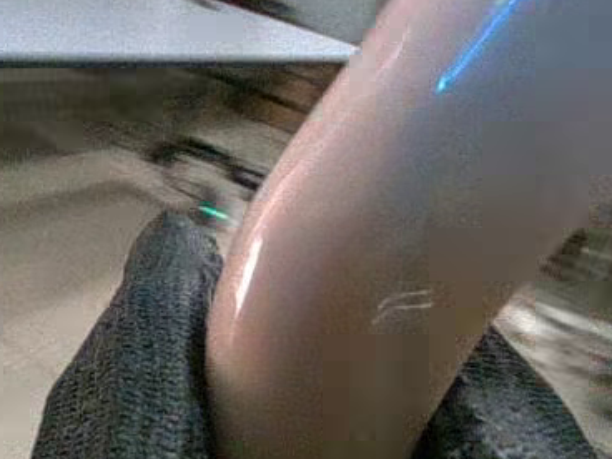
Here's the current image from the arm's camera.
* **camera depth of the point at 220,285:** 65 millimeters
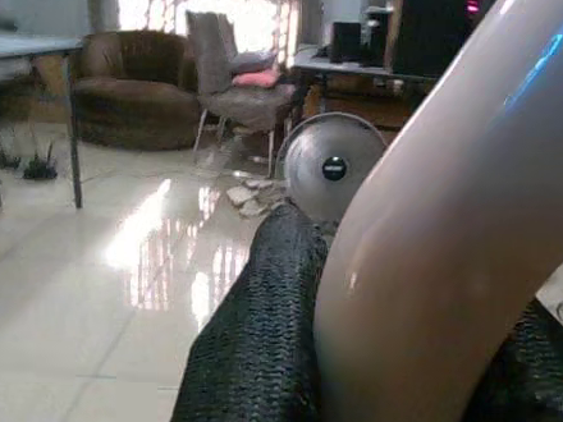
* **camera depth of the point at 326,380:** 63 millimeters
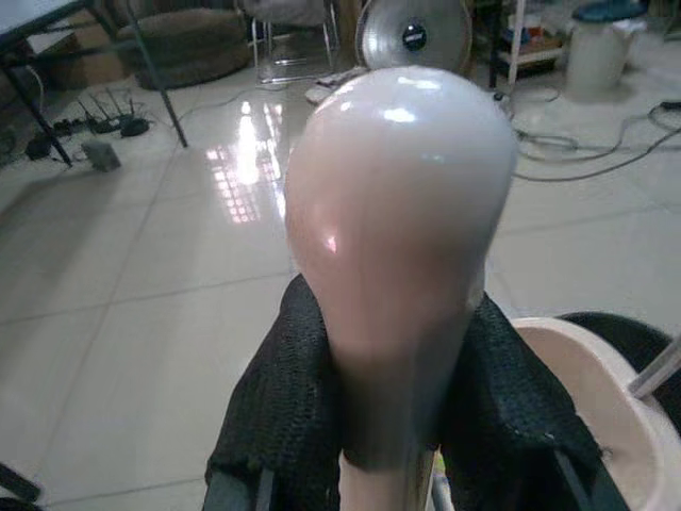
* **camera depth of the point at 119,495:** 780 millimeters
